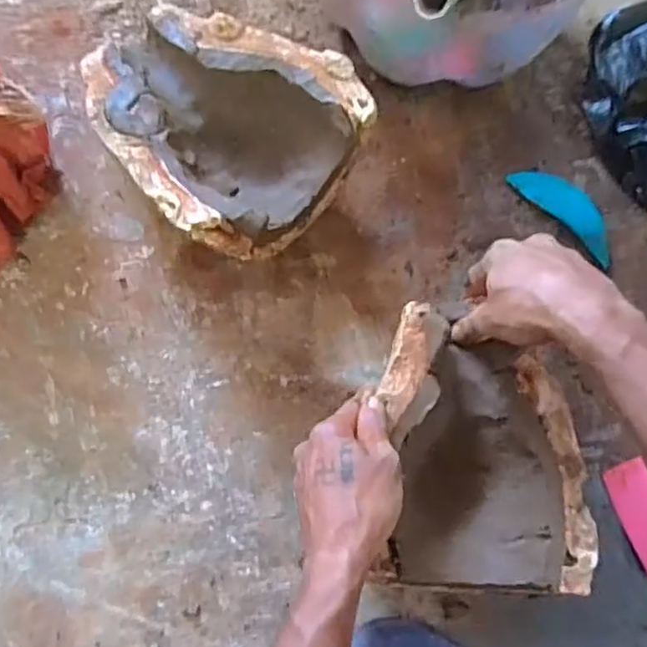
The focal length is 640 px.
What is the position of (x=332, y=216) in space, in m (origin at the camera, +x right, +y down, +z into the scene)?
(0.004, -0.096, 0.607)

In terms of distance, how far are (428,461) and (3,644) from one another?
377mm

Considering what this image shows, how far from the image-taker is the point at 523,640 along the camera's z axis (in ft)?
1.785

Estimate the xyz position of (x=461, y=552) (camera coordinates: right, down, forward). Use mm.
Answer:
(106, 182, 503)

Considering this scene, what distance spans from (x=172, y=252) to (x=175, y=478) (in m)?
0.202

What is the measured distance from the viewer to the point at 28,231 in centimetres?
56.7

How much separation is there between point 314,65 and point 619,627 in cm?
53.8

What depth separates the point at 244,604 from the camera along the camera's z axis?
0.517 meters

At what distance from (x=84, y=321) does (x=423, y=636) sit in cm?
38.6

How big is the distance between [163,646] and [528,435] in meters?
0.340

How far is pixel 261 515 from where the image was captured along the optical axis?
0.536 meters

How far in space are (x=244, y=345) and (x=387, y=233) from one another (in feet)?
0.554

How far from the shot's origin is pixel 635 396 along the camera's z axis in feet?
1.260

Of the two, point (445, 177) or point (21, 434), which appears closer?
point (21, 434)

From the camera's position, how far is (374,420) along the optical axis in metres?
0.462

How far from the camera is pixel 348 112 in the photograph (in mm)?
531

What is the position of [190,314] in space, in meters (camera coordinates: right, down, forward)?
(-0.123, -0.005, 0.569)

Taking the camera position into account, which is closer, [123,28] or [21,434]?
[21,434]

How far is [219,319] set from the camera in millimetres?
573

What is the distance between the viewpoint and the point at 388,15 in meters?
0.564
